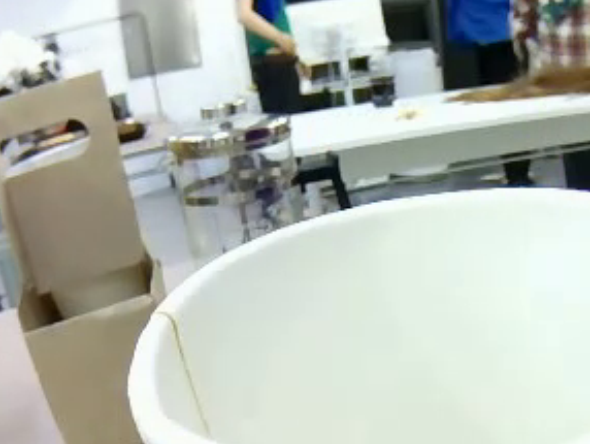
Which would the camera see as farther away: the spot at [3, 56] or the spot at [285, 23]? The spot at [285, 23] is more distant.
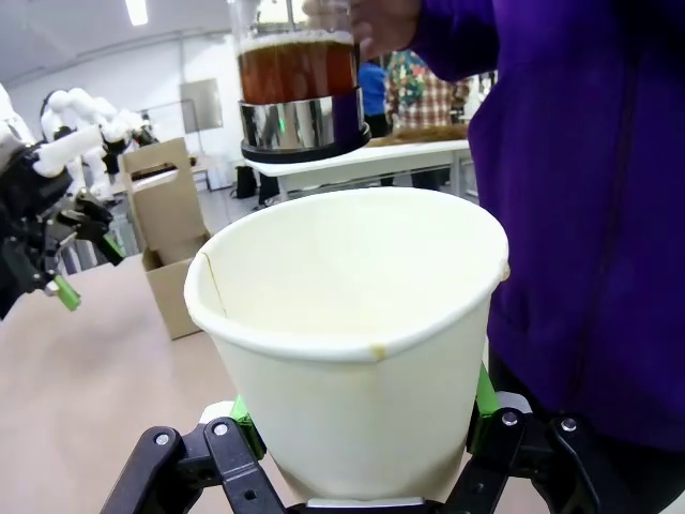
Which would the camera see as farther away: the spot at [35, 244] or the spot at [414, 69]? The spot at [414, 69] is more distant.
